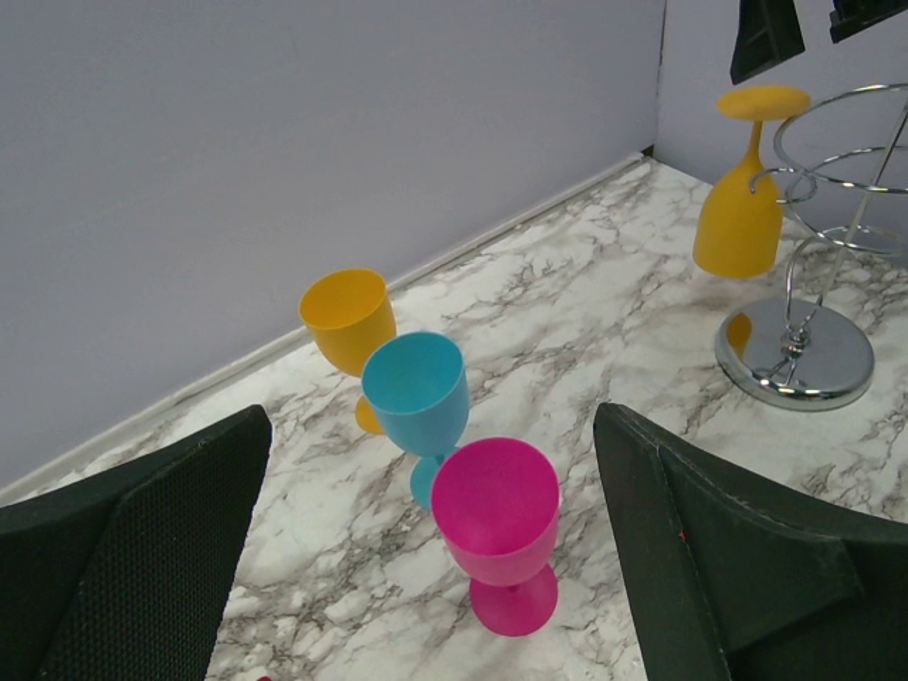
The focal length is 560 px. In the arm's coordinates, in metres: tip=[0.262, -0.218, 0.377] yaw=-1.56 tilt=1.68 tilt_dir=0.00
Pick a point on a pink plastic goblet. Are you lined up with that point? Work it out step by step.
Pink plastic goblet: pixel (497, 527)
Going straight down, the gripper lands: below the image
Gap right in the image ≈ -0.004 m
Gap up in the image ≈ 0.110 m
Image right, in the arm's axes = (cos(yaw), sin(yaw)) = (cos(-1.56), sin(-1.56)) = (0.011, -1.000)
Image up, in the arm's axes = (-sin(yaw), cos(yaw)) = (1.000, 0.011)
Move = gap right × image right + gap up × image up = -0.004 × (0.011, -1.000) + 0.110 × (1.000, 0.011) = (0.110, 0.005) m
New position = tip + move = (0.262, -0.218) + (0.110, 0.005) = (0.372, -0.213) m
Distance to move = √(0.110² + 0.005²) = 0.110 m
Lined up (within 0.02 m)? 0.110 ≥ 0.02, so no
